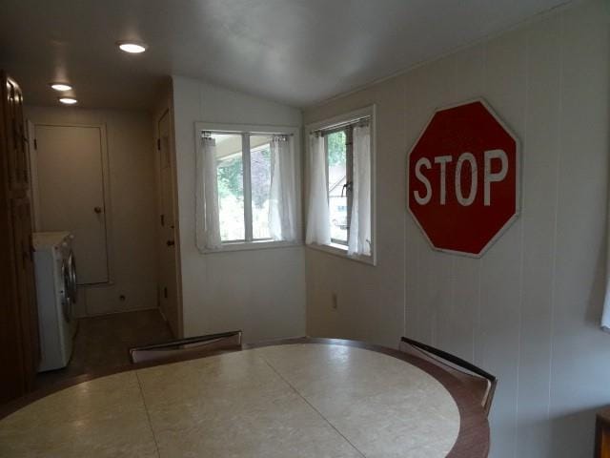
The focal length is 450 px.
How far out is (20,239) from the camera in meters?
2.80

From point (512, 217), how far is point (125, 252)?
4322 mm

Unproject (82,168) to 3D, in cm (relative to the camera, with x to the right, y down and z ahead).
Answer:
(-240, -65, 489)

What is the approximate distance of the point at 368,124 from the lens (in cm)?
312

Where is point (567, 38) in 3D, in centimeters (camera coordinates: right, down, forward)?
(101, -73, 175)

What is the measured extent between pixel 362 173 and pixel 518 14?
4.88 ft

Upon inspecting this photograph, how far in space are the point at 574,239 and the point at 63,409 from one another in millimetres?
1884

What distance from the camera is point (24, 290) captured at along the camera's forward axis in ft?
9.22

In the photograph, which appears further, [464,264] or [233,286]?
[233,286]

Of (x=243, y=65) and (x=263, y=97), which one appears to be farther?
(x=263, y=97)

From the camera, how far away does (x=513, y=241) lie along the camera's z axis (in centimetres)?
204

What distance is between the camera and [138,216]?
16.9 ft

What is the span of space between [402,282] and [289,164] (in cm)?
166

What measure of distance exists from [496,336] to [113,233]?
168 inches

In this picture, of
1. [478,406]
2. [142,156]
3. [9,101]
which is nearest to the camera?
[478,406]

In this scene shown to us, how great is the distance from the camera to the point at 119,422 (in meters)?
1.27

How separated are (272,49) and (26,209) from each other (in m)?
1.96

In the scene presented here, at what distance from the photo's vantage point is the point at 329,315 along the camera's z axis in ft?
12.5

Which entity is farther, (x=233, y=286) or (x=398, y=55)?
(x=233, y=286)

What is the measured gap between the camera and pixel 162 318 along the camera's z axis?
4895 mm

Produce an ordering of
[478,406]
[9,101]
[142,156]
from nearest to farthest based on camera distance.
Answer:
[478,406] < [9,101] < [142,156]

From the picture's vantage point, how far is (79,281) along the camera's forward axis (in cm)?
498

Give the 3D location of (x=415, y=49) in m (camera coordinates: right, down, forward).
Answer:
(0.57, -0.93, 2.34)
